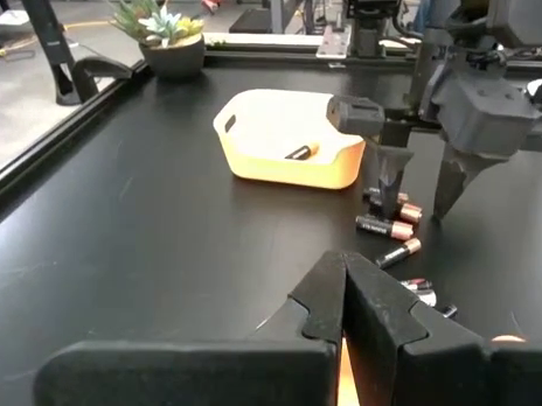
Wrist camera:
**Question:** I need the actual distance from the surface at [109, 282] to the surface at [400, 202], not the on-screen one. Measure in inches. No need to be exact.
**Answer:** Around 11 inches.

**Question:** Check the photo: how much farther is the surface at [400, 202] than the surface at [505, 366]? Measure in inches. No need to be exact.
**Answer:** 13 inches farther.

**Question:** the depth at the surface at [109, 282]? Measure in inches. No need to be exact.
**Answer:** Roughly 14 inches.

